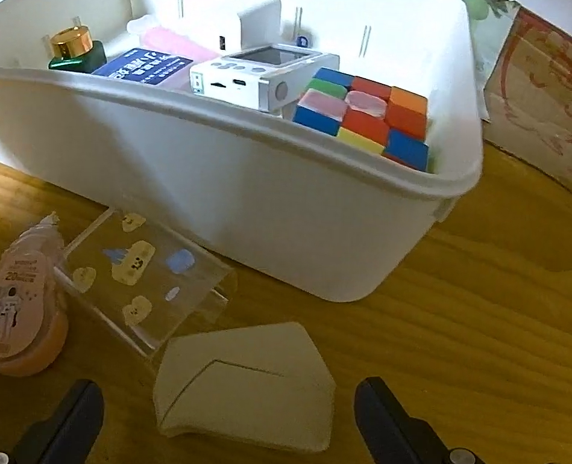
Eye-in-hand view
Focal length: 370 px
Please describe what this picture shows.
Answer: The picture shows a wooden table with a large bin holding a puzzle cube and other small items, while a transparent box, a bottle-like item and an angular object lie in front of it, near two dark gripper fingers.
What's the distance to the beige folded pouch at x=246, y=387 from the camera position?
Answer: 4.3in
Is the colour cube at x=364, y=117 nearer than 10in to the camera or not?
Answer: Yes
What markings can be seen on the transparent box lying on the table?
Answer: The transparent box is decorated with small yellow and blue shapes.
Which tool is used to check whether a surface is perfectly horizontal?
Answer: A spirit level
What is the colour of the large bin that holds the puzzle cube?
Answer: White
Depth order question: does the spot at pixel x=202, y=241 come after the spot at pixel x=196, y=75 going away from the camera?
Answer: No
